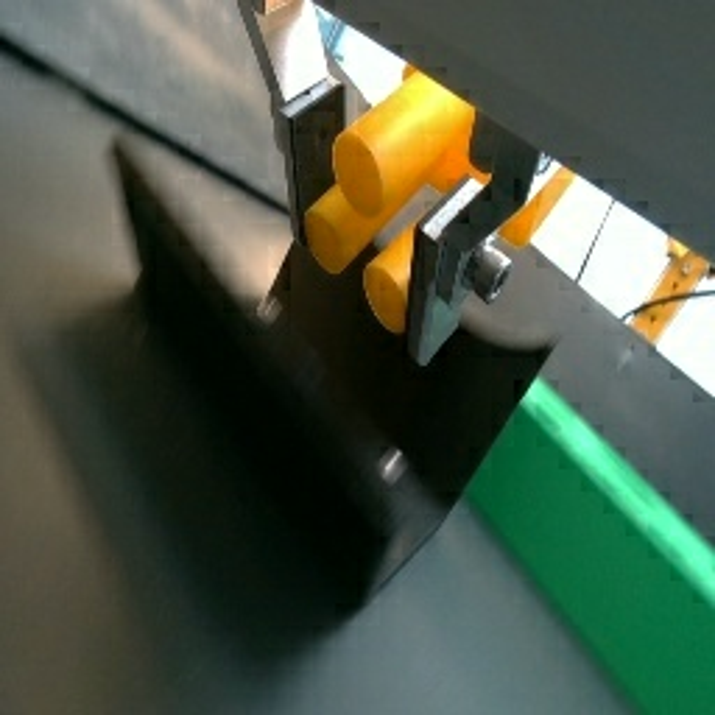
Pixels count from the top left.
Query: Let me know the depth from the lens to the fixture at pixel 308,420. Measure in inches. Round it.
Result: 4 inches
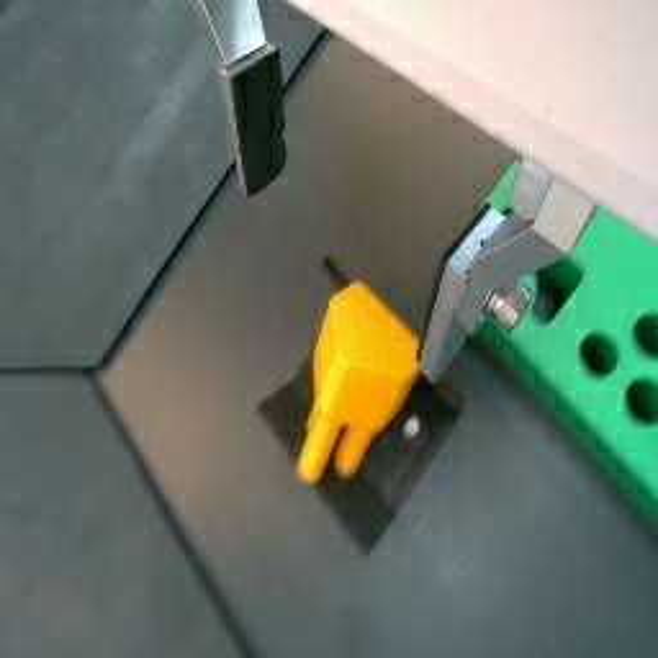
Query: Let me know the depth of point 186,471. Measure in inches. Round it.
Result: 15 inches
